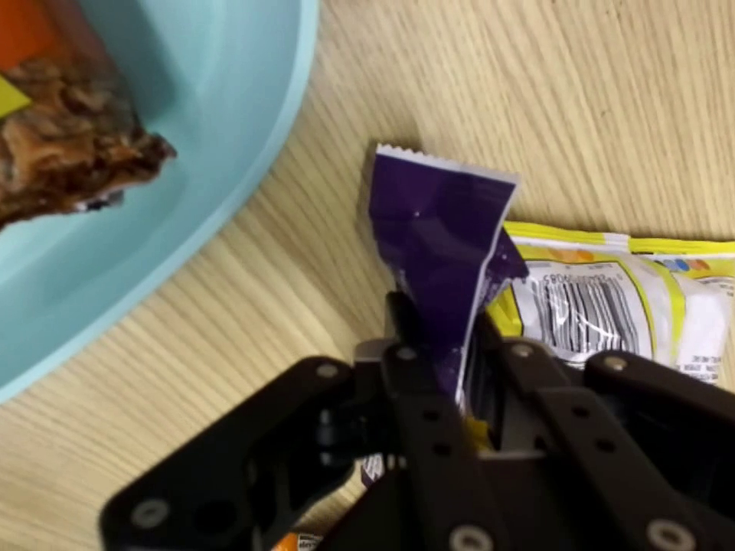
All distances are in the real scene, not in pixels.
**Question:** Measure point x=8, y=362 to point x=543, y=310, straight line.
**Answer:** They're about 144 millimeters apart.

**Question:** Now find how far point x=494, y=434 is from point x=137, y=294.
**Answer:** About 91 millimeters.

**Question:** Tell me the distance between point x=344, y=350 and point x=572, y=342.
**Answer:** It's about 77 millimeters.

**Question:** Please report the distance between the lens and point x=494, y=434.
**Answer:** Somewhere near 135 millimeters.

